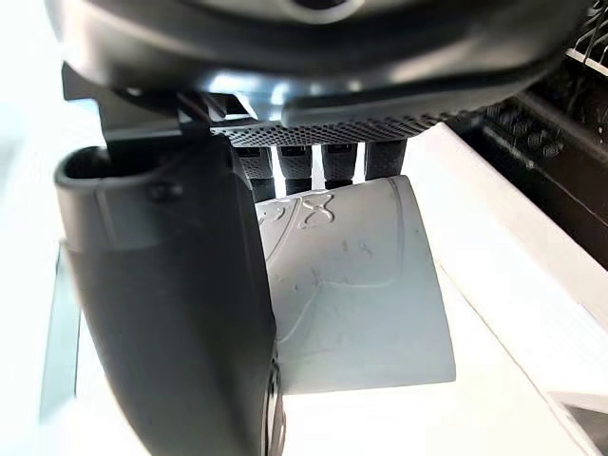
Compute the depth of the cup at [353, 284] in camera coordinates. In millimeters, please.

90mm.

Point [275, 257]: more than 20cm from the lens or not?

No.

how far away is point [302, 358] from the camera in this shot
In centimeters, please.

8.8cm.

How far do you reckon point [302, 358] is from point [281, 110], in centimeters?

7.1cm.

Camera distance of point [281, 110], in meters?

0.055m.

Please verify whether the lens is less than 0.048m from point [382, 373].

No.

